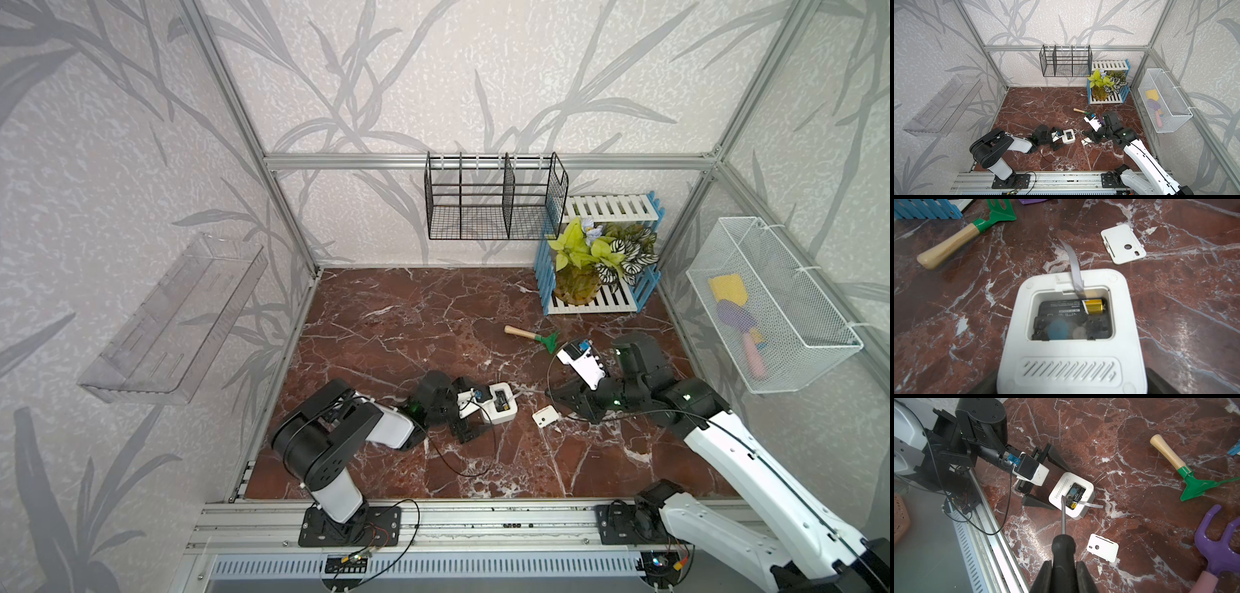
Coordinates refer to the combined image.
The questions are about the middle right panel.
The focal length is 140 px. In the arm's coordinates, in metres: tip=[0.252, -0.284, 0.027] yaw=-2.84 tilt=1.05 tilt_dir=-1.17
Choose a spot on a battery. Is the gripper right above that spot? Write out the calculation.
Battery: at (1067, 309)
Spot straight below the gripper: (1071, 375)
Error right in the picture ≈ -0.001 m
Error up in the picture ≈ 0.041 m
Picture right, in the arm's axes = (cos(yaw), sin(yaw)) = (cos(-2.84), sin(-2.84)) = (-0.955, -0.297)
Picture up, in the arm's axes = (-sin(yaw), cos(yaw)) = (0.297, -0.955)
Move = error right × picture right + error up × picture up = -0.001 × (-0.955, -0.297) + 0.041 × (0.297, -0.955) = (0.013, -0.039) m
New position = tip + move = (0.252, -0.284) + (0.013, -0.039) = (0.265, -0.323) m
Length of the move = √(0.013² + (-0.039)²) = 0.041 m
Lined up (within 0.02 m)? 0.041 ≥ 0.02, so no
